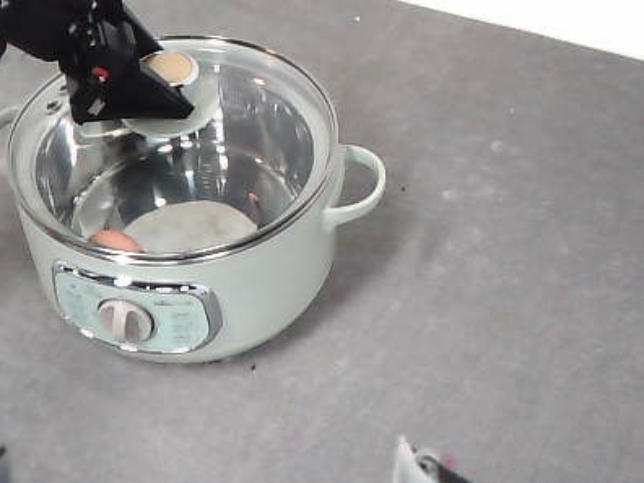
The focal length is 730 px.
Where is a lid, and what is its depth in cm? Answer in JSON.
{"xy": [200, 186], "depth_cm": 63.9}
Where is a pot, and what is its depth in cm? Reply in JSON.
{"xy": [179, 210], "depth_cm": 64.5}
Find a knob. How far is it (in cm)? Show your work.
Pixel: (126, 317)
Endpoints: (101, 321), (152, 321)
Span in pixels = 152 − 101 = 51 px
Physical span ≈ 3.6 cm
Distance from the camera = focal length × physical span / span in pixels = 730 × 3.6 / 51 = 51.5 cm
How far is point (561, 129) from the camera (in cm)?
70.0
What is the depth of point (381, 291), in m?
0.605
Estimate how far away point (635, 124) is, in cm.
69.8
